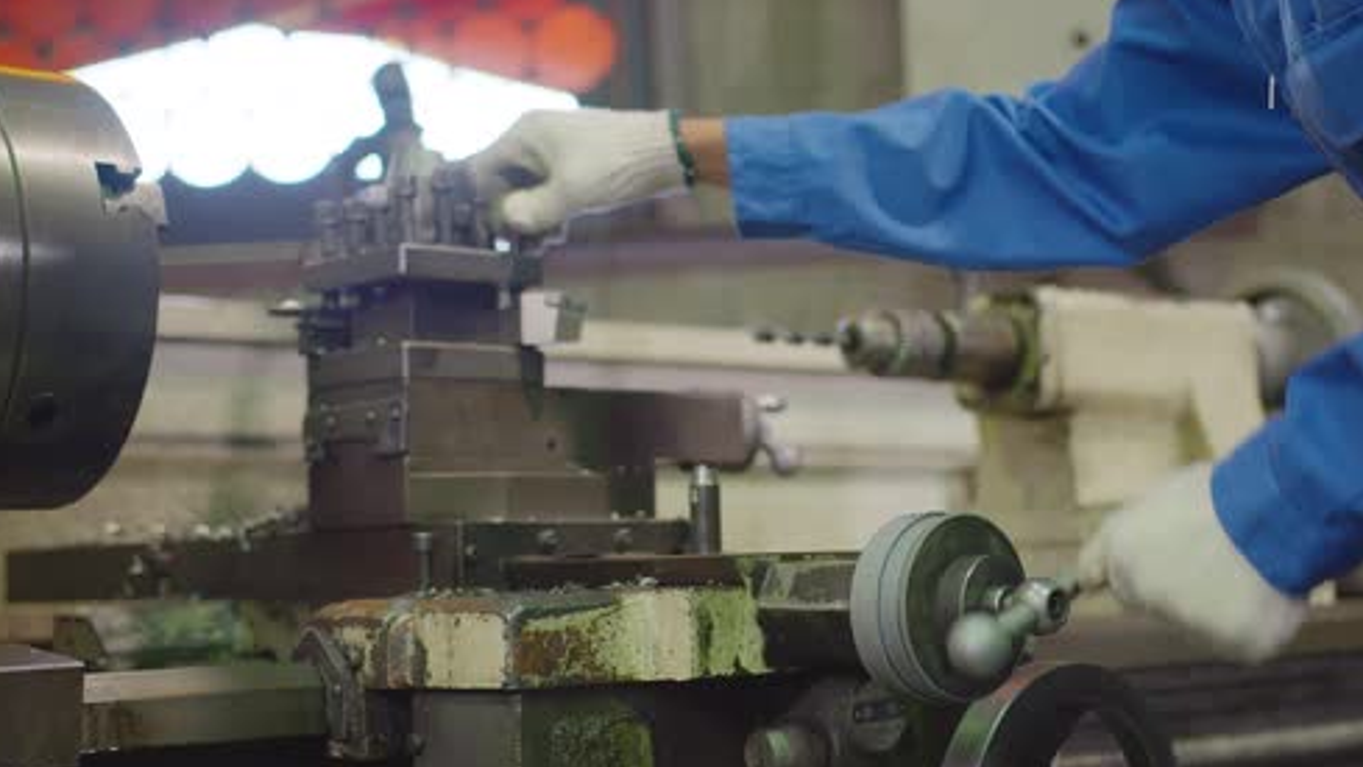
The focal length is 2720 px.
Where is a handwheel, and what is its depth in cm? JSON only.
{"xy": [926, 601], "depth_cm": 153.8}
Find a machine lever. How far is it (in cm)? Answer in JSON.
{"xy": [1007, 628], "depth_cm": 151.5}
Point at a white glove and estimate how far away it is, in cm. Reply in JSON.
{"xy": [1191, 570], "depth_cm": 162.5}
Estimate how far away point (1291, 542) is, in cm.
158.7
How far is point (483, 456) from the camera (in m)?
1.946
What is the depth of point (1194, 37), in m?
2.033
